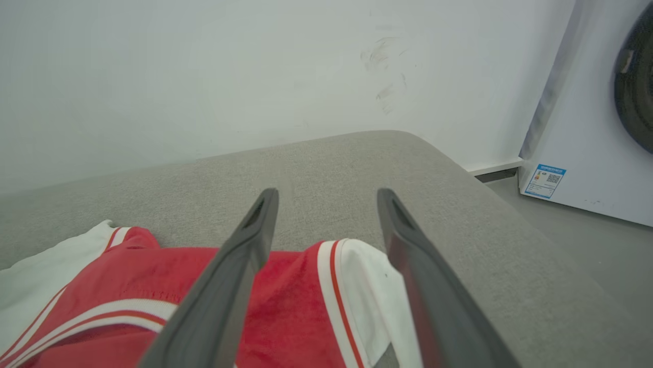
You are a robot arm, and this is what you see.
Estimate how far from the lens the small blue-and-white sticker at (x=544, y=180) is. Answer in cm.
Around 75.3 cm
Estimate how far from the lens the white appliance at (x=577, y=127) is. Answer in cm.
Around 63.7 cm
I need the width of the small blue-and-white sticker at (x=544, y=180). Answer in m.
Around 0.082 m
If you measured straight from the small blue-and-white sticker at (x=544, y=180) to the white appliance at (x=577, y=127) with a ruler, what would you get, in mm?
Around 182 mm
